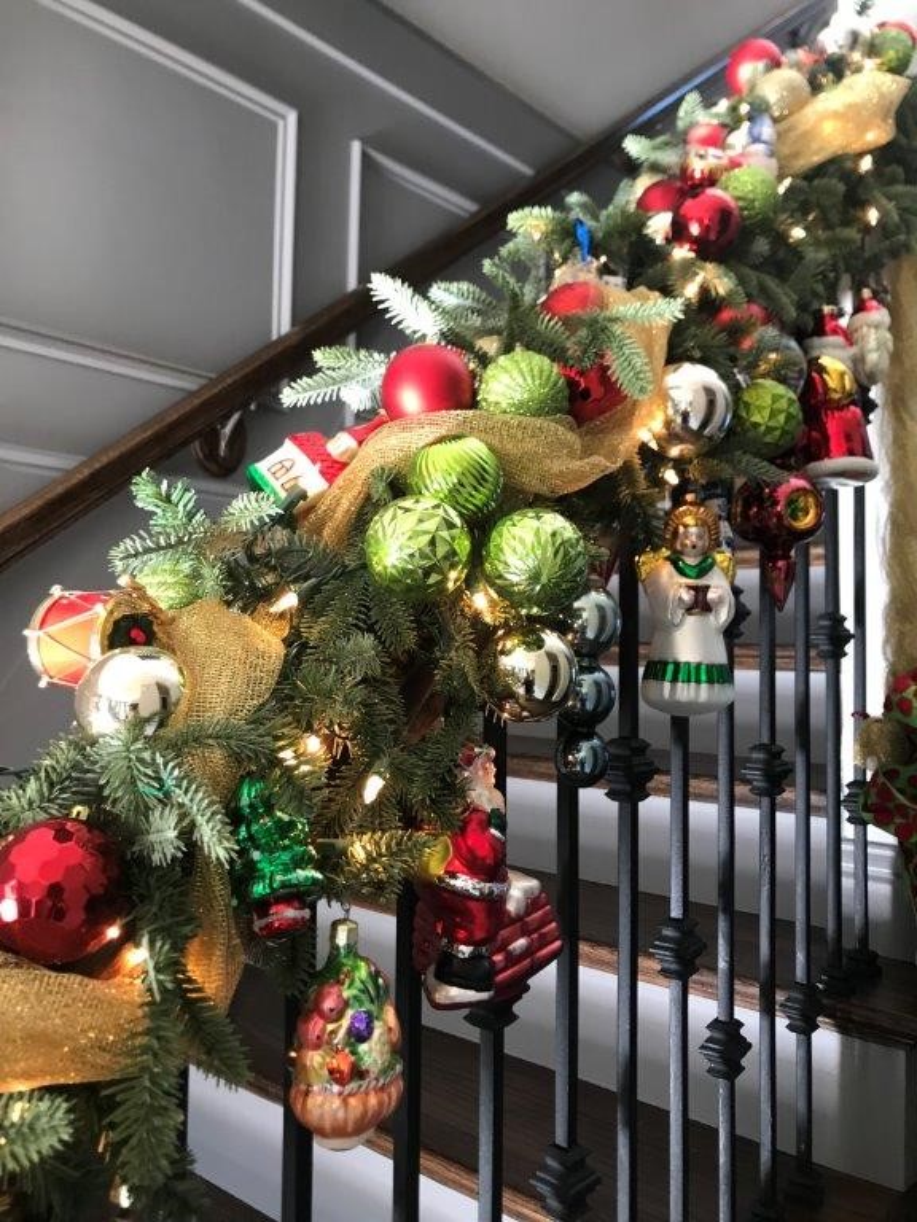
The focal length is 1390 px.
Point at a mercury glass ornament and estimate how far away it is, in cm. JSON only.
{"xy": [129, 691], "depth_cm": 90.1}
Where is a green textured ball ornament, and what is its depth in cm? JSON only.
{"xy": [537, 562], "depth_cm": 100.0}
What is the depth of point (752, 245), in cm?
149.7
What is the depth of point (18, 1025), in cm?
79.7
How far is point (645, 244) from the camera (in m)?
1.389
